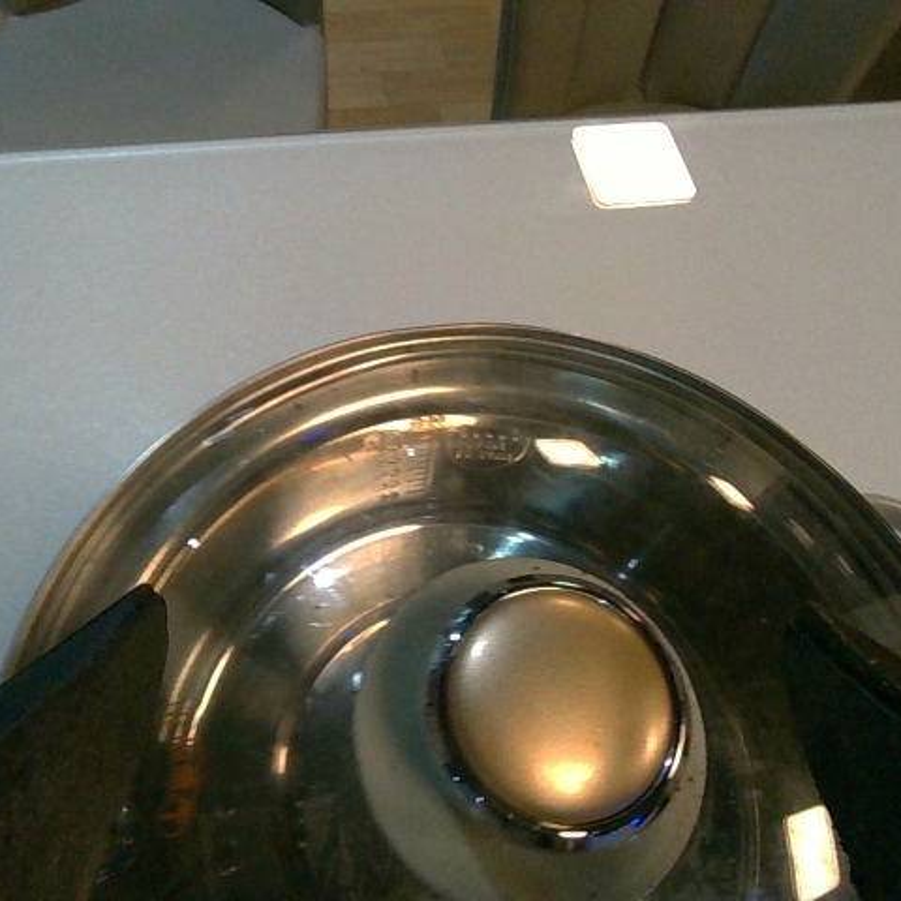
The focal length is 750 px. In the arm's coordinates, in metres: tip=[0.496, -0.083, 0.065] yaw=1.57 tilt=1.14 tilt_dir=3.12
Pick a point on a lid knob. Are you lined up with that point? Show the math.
Lid knob: at (560, 704)
Where the gripper would land, going straight down: (446, 694)
Offset right in the picture ≈ 0.019 m
Offset up in the picture ≈ -0.002 m
Picture right, in the arm's axes = (cos(yaw), sin(yaw)) = (cos(1.57), sin(1.57)) = (0.001, 1.000)
Picture up, in the arm's axes = (-sin(yaw), cos(yaw)) = (-1.000, 0.001)
Move = offset right × picture right + offset up × picture up = 0.019 × (0.001, 1.000) + (-0.002) × (-1.000, 0.001) = (0.002, 0.019) m
Goal = tip + move = (0.496, -0.083) + (0.002, 0.019) = (0.498, -0.064) m
Length of the move = √(0.002² + 0.019²) = 0.019 m
Lined up (within 0.02 m)? 0.019 < 0.02, so yes
